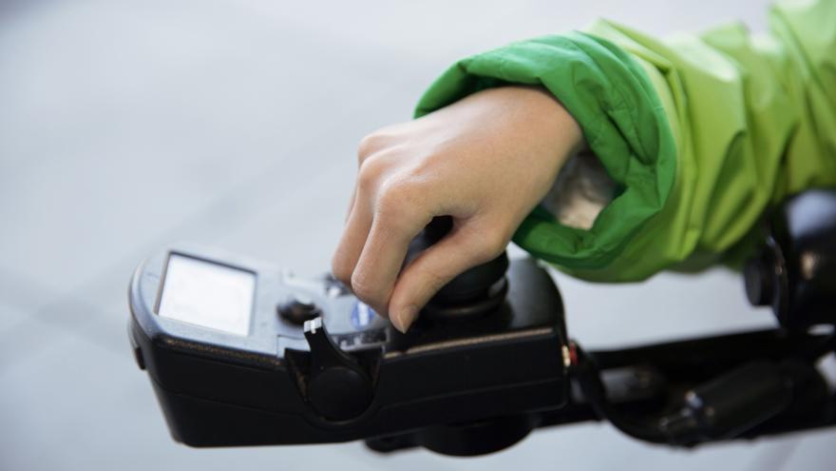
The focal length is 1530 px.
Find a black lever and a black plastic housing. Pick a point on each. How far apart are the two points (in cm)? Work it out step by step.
Black lever: at (334, 377), depth ≈ 66.4 cm
Black plastic housing: at (395, 362), depth ≈ 67.1 cm
Difference in the image plane ≈ 2.7 cm
Depth difference = 67.1 - 66.4 = 0.7 cm
Straight-line distance = sqrt(difference in the image plane^2 + depth difference^2) = sqrt(2.7^2 + 0.7^2) = 2.8 cm
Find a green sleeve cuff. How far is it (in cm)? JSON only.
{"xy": [603, 126], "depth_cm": 69.6}
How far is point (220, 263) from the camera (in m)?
0.740
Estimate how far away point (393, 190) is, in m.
0.646
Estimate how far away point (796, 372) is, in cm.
78.4
